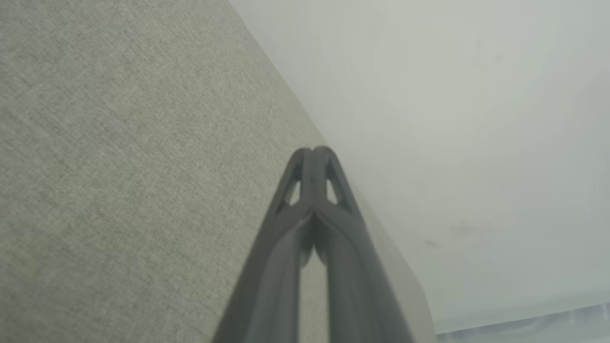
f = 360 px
Tell me which of the surface at <304, 3> and the surface at <420, 252> sits nearer to the lens. the surface at <304, 3>
Tell me which of the surface at <344, 30> and the surface at <52, 331> sits nearer to the lens. the surface at <52, 331>
If I'm looking through this camera, how far away is the surface at <286, 1>? approximately 544 millimeters
Next, the distance between the surface at <351, 47> and the surface at <286, 1>. approximately 131 millimeters
Say the depth of the surface at <351, 47>. approximately 585 millimeters
I'm wondering how far the surface at <420, 252> is from the surface at <602, 6>. approximately 671 millimeters
Tell me if the surface at <602, 6> is nearer to the camera than 1000 millimeters. yes
